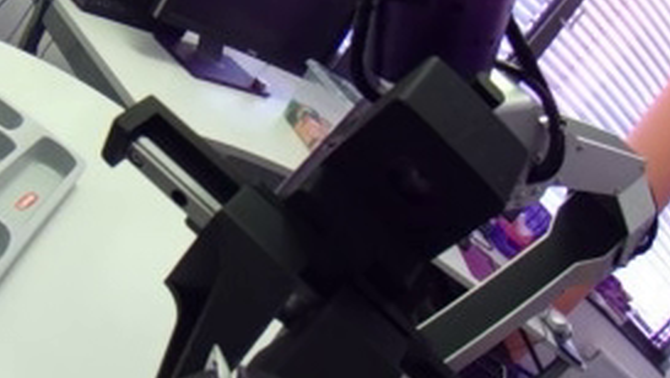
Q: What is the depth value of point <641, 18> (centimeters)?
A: 242.5 cm
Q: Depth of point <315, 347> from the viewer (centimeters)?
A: 16.6 cm
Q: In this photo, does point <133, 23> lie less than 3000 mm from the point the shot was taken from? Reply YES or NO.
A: YES
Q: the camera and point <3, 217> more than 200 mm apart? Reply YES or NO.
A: YES
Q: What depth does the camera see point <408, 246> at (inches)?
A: 6.9 in
